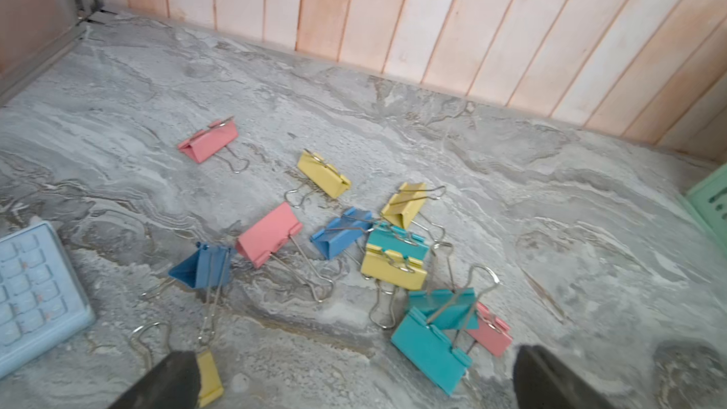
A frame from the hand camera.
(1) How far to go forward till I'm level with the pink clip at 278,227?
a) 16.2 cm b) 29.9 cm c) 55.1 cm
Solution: a)
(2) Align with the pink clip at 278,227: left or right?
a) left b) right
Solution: a)
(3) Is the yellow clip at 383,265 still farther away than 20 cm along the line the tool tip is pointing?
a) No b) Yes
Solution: a)
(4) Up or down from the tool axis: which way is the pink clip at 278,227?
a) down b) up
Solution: a)
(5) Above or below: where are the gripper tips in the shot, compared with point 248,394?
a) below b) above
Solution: b)
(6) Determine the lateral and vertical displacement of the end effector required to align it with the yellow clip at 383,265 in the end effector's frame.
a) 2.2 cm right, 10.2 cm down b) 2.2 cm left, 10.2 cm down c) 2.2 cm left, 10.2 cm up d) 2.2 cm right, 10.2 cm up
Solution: a)
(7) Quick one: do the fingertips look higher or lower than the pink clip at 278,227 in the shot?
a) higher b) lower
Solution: b)
